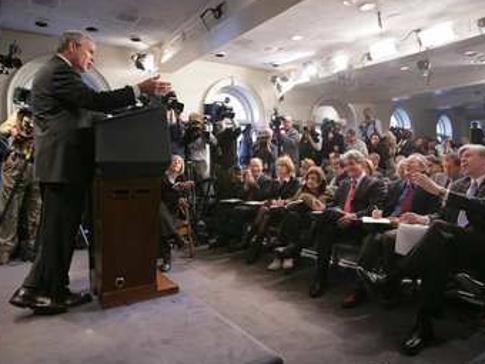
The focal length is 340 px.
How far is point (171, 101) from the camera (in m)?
1.971
